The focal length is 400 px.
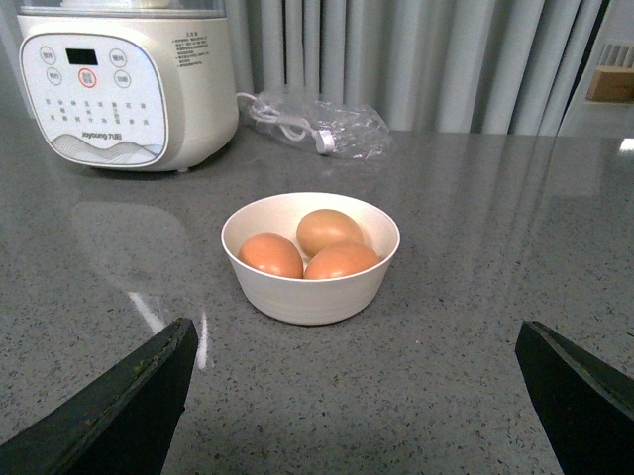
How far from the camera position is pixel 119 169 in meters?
0.45

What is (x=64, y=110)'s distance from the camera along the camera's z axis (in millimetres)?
411

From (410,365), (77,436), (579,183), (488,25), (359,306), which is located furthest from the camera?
(488,25)

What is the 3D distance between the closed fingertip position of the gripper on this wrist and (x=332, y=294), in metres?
0.13

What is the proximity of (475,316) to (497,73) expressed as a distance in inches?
21.60

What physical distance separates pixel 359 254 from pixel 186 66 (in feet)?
0.98

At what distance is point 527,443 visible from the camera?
7.35 inches

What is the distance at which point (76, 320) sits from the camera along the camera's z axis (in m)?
0.26

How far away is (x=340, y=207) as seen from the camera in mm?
313

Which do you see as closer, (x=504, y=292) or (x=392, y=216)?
(x=504, y=292)

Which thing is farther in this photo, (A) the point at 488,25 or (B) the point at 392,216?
(A) the point at 488,25

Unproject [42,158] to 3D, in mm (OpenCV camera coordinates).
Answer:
(-374, -114, 531)

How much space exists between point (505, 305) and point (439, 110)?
50.4 cm

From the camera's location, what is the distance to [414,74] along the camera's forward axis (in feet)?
2.10

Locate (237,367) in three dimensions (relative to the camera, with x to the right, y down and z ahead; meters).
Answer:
(-0.046, 0.072, 0.225)

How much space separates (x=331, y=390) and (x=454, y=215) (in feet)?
0.84

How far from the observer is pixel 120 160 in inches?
17.06

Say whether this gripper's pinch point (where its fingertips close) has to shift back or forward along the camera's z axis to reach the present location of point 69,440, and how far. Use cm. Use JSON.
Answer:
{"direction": "back", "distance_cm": 4.0}

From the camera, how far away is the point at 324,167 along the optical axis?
51.9 cm

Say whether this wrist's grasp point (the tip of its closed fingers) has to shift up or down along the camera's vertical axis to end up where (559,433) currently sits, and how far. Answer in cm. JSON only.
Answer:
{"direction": "down", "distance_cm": 1.9}

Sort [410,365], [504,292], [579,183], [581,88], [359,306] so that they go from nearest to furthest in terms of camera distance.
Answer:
[410,365], [359,306], [504,292], [579,183], [581,88]

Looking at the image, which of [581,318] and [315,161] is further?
[315,161]

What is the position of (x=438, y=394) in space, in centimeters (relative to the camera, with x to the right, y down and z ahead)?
(6.5, 8.2, 21.1)

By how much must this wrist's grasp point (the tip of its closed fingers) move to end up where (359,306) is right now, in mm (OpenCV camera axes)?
(19, 18, 153)

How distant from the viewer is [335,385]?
21.5 cm

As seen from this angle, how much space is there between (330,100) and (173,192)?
0.34 meters

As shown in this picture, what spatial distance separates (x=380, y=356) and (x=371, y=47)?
0.55 metres
